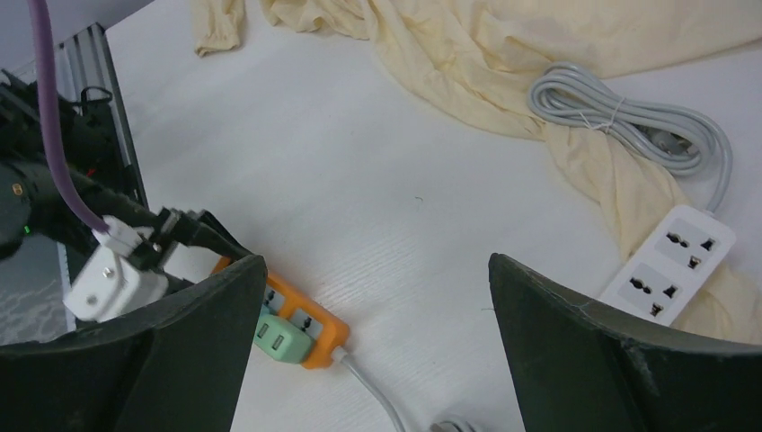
- Which side of the white power strip at pixel (657, 283) do I nudge, right or left, so it ends up closer to the middle of the image? Return JSON.
- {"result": "right"}
- Which way in the image would the green plug need to slide to cover the white power strip at pixel (657, 283), left or right? Return JSON.
- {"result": "right"}
